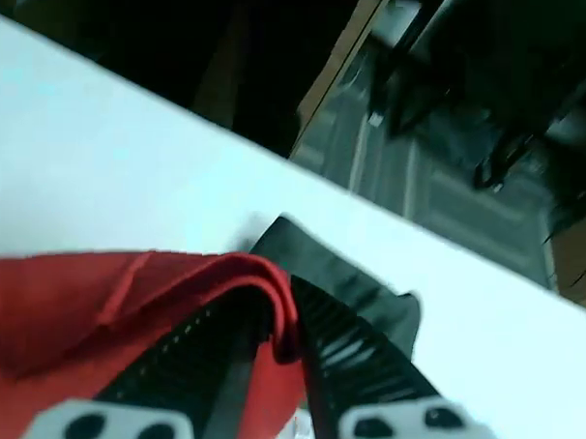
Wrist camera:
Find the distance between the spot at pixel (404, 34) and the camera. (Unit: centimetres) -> 202.2 centimetres
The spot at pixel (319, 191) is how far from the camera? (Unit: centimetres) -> 50.2 centimetres
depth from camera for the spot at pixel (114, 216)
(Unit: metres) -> 0.396 metres
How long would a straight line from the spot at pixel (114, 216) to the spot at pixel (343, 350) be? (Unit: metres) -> 0.344 metres
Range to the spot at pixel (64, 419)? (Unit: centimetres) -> 7.5 centimetres
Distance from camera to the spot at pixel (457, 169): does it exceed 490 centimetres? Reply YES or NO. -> NO
